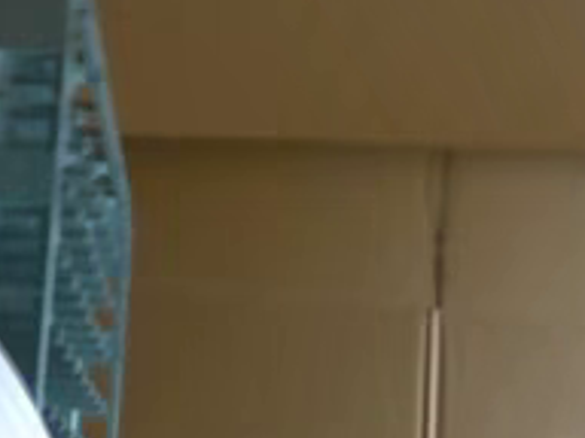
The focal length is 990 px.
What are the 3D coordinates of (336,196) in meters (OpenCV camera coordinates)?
(0.037, -0.021, 0.988)

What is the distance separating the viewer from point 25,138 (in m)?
0.562

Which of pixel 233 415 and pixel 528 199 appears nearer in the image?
pixel 233 415

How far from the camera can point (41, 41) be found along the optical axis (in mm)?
580

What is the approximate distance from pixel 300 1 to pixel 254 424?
37.9 centimetres

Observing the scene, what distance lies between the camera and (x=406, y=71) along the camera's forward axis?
91.4 cm

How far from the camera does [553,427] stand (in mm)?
928

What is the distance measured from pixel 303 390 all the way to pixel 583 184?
322 millimetres

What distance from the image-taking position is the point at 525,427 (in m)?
0.928

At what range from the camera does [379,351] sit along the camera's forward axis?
37.20 inches

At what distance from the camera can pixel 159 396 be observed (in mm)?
925

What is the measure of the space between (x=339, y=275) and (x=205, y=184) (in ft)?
0.519

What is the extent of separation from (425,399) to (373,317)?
0.288 feet

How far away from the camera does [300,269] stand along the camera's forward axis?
3.168ft

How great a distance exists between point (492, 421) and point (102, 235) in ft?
1.324

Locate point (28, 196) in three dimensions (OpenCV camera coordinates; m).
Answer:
(-0.151, -0.014, 0.552)

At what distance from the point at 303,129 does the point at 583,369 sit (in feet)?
1.119

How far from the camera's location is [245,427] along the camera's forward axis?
3.019 ft

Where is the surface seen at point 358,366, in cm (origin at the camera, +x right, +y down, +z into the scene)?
(5.6, 13.7, 94.0)
